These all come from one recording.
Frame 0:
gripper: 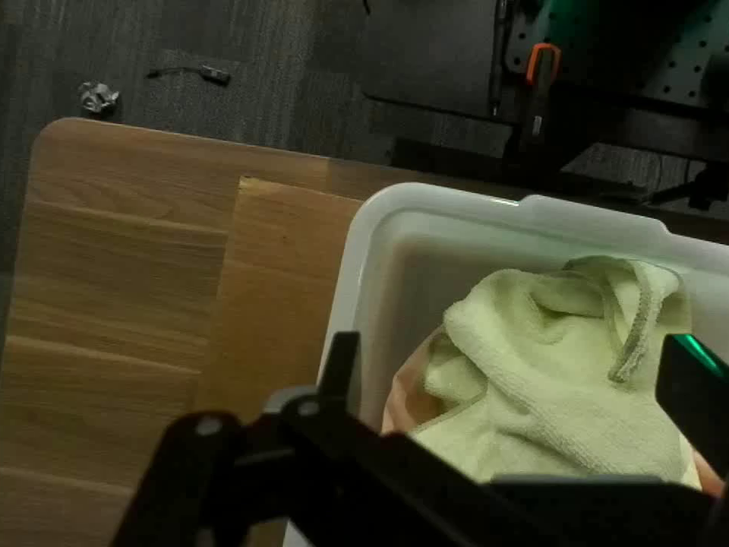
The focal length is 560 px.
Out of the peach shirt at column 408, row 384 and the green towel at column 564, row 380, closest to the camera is the green towel.
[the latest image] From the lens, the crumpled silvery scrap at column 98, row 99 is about 148.6 centimeters away.
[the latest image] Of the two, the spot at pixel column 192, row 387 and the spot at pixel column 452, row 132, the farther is the spot at pixel column 452, row 132.
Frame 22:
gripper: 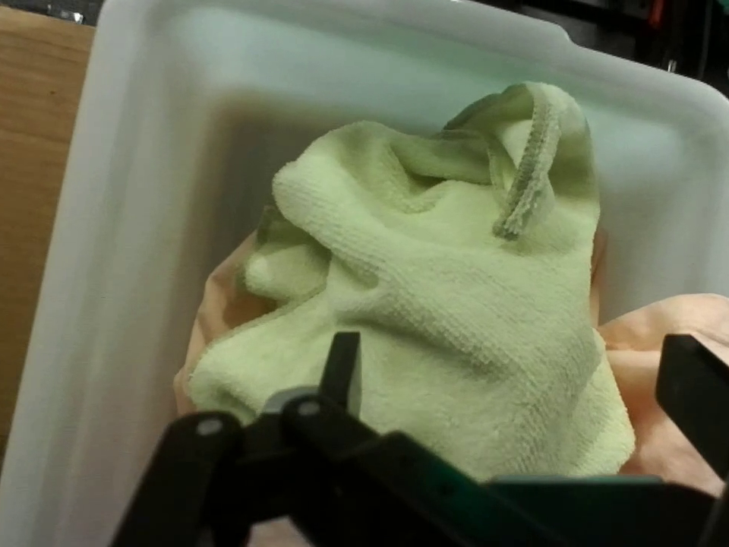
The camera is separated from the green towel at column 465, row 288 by 20.0 centimeters.
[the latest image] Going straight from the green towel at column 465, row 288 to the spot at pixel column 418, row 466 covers 11.7 centimeters.
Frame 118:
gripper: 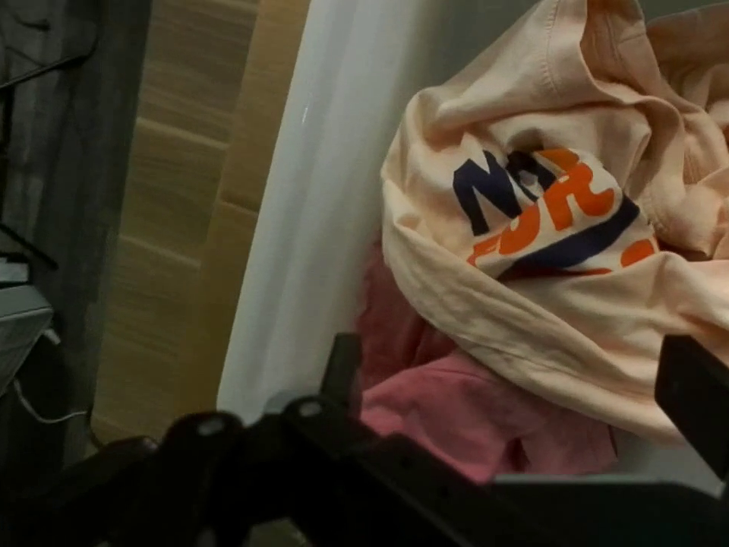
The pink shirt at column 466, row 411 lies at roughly 28.4 centimeters from the camera.
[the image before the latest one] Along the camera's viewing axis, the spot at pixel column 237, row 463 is 10.6 centimeters out.
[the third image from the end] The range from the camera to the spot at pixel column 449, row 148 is 138.1 centimeters.
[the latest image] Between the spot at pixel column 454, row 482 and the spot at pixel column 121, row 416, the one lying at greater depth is the spot at pixel column 121, row 416.
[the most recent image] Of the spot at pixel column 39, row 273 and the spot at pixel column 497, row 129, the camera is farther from the spot at pixel column 39, row 273.
